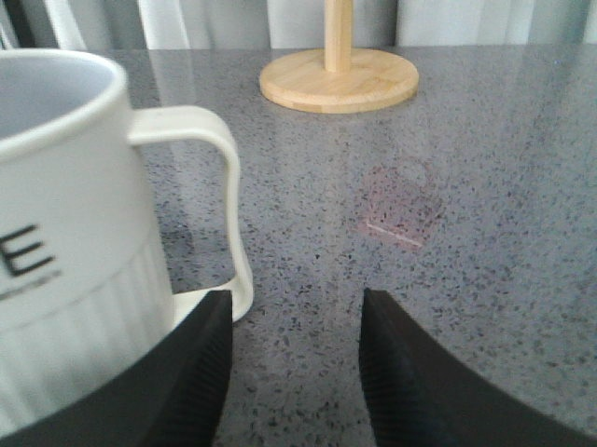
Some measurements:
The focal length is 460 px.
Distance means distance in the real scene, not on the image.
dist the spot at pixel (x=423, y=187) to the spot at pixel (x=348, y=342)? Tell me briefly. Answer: Straight line: 117 mm.
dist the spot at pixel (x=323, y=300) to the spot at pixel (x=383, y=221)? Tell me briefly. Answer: Straight line: 63 mm.
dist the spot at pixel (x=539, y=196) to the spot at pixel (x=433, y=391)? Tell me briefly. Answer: Straight line: 206 mm.
